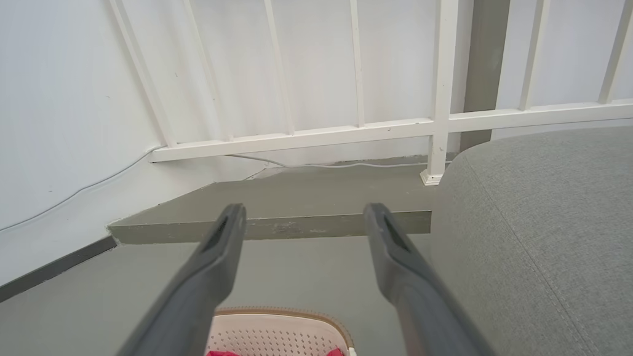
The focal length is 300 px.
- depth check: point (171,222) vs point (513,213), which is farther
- Point (171,222).
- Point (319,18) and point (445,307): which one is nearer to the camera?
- Point (445,307).
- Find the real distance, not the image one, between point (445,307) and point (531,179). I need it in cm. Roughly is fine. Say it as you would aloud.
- Thirty-eight centimetres.
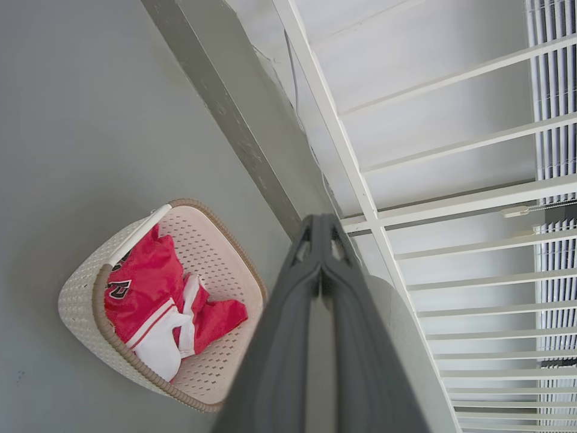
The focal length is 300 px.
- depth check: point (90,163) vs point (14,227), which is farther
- Point (90,163).
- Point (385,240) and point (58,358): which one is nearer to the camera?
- Point (58,358).
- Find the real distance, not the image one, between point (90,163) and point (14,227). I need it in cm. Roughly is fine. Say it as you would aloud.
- Fourteen centimetres.
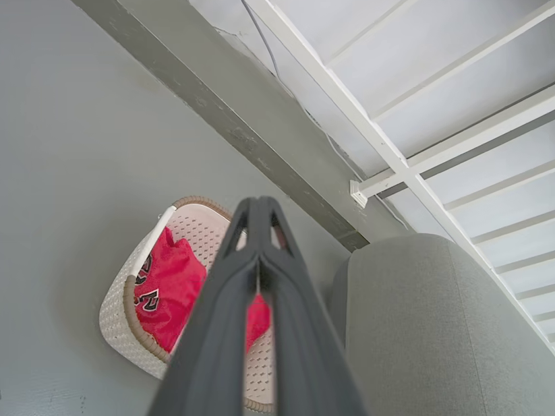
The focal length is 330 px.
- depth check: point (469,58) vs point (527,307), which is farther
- Point (527,307).
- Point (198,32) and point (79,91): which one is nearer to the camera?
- Point (79,91).
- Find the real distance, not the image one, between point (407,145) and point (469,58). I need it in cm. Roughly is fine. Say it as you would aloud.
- Forty-four centimetres.
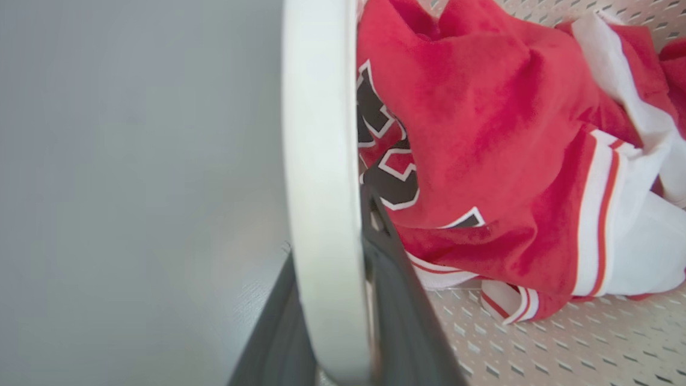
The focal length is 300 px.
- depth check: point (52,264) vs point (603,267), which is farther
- Point (52,264).
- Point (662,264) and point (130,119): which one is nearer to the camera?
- Point (662,264).
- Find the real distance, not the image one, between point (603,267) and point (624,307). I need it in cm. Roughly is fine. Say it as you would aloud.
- Six centimetres.
